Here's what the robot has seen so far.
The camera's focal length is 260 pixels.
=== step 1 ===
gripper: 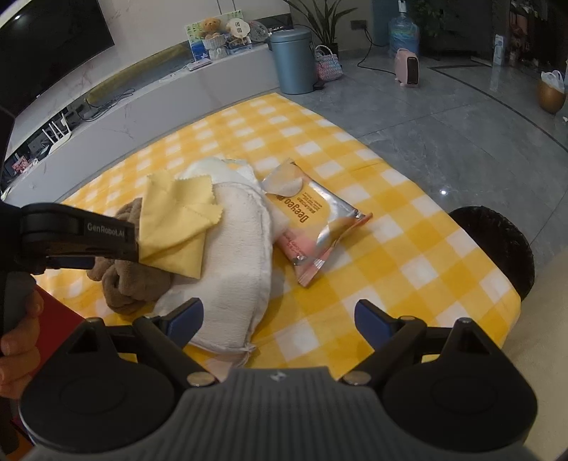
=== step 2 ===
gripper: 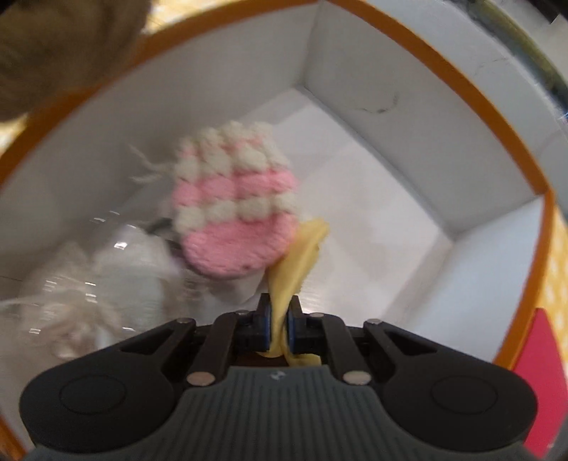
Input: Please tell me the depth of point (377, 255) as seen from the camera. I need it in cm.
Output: 19.2 cm
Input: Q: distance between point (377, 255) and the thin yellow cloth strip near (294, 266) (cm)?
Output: 8.8 cm
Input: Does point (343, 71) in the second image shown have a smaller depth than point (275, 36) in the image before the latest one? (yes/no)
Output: Yes
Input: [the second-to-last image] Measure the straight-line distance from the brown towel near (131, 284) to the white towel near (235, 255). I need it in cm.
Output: 9.5 cm
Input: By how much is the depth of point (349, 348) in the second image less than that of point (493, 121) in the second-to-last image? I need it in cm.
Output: 90.0 cm
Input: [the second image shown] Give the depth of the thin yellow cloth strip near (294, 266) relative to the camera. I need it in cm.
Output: 13.3 cm
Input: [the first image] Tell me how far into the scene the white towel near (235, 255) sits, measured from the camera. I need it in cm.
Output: 21.1 cm
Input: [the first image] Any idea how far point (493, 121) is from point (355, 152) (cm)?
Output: 133.3 cm
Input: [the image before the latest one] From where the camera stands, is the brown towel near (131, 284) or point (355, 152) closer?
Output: The brown towel near (131, 284)
